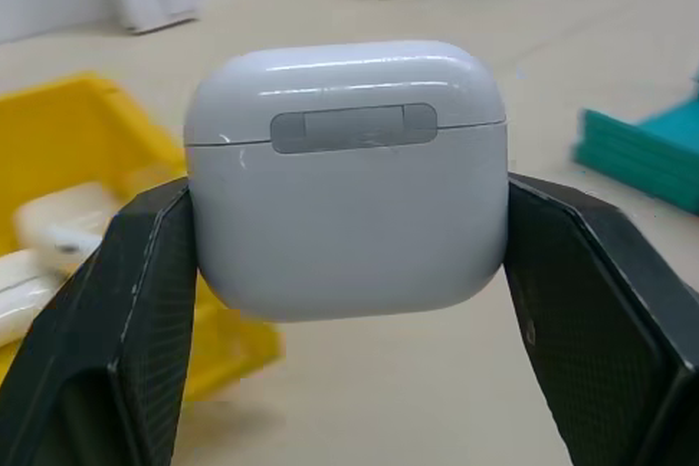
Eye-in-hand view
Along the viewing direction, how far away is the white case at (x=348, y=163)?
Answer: 8.7cm
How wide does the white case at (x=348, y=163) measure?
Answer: 5.0cm
